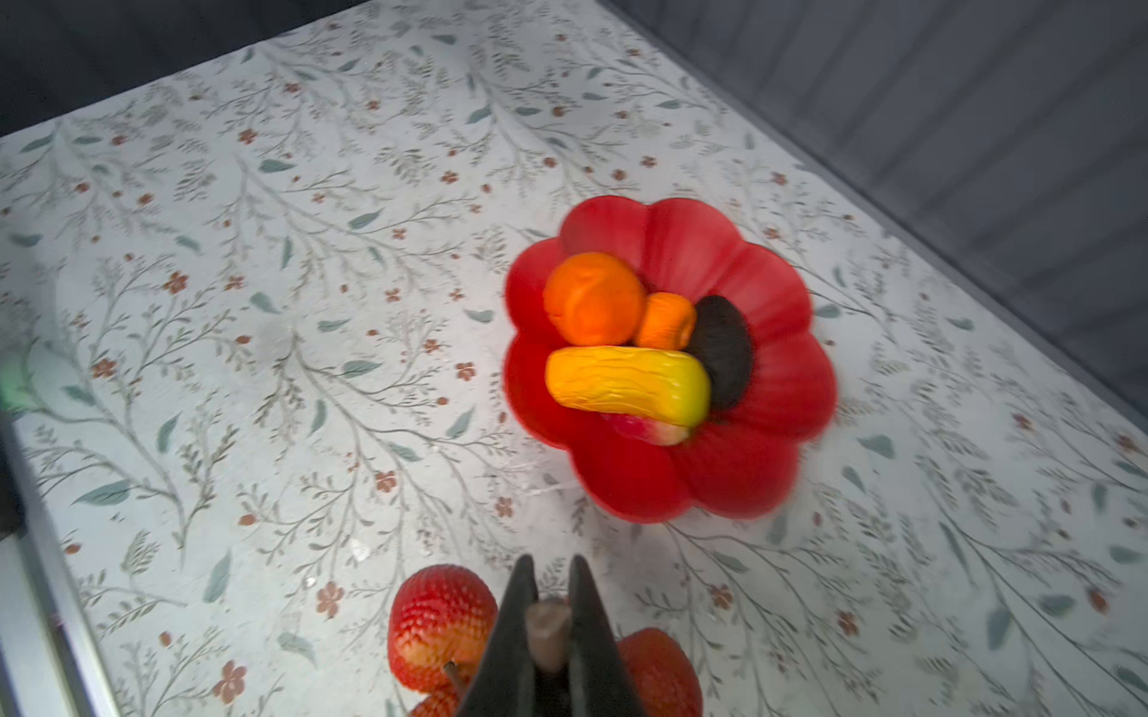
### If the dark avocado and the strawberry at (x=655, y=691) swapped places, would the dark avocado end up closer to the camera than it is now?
Yes.

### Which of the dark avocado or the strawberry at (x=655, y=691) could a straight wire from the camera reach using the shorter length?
The strawberry.

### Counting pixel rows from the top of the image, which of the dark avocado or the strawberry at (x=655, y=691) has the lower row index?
The dark avocado.

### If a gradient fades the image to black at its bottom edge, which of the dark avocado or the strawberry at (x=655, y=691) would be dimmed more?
The strawberry.

